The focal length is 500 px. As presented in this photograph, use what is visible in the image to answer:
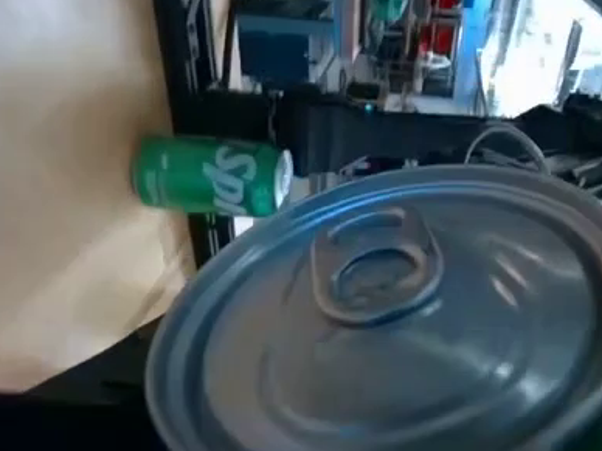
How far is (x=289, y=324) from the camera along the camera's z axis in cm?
7.0

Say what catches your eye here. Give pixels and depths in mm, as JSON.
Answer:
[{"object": "table", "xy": [8, 166], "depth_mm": 304}, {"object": "green soda can", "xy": [211, 179], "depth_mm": 414}]

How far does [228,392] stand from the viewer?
2.54 inches

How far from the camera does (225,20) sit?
0.540 m

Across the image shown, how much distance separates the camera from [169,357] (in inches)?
2.74

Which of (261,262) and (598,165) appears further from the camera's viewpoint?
(598,165)

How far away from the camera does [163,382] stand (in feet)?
0.212

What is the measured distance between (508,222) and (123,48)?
38.7 centimetres

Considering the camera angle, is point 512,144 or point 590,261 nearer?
point 590,261

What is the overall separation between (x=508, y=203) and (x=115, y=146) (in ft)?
1.233

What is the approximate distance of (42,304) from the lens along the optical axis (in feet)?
1.132

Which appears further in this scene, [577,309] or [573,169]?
[573,169]

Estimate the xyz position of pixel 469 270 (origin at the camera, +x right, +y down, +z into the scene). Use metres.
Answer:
(0.023, 0.006, 0.068)

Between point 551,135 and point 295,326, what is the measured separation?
451 millimetres

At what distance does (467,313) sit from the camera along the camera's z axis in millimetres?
63

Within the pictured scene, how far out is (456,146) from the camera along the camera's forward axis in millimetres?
456

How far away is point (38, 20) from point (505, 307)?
1.087ft

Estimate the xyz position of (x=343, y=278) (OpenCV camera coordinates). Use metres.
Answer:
(0.006, 0.007, 0.072)
